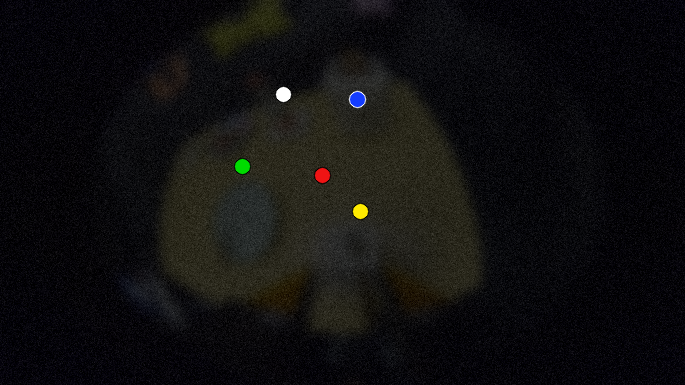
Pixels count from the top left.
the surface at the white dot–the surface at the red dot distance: 54.0 cm
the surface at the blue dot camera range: 25.9 cm
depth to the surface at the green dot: 41.9 cm
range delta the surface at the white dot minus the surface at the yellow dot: 25.7 cm
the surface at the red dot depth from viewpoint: 36.6 cm
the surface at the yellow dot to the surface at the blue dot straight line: 23.8 cm
